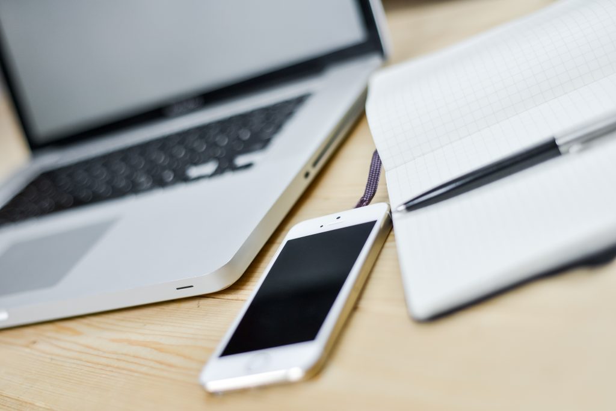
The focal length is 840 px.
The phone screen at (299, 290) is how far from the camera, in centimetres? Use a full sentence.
The estimated depth of the phone screen at (299, 290) from the camera is 38.9 cm.

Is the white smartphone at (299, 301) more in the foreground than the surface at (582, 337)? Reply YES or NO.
NO

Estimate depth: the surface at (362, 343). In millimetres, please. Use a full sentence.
The z-distance from the camera to the surface at (362, 343) is 356 mm.

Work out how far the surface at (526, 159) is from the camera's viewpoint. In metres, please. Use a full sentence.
The estimated depth of the surface at (526, 159) from the camera is 0.375 m.

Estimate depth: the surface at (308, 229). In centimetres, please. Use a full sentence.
The surface at (308, 229) is at a depth of 43.8 cm.

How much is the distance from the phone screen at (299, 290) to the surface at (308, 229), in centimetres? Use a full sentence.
The surface at (308, 229) lies at a distance from the phone screen at (299, 290) of about 5.7 cm.

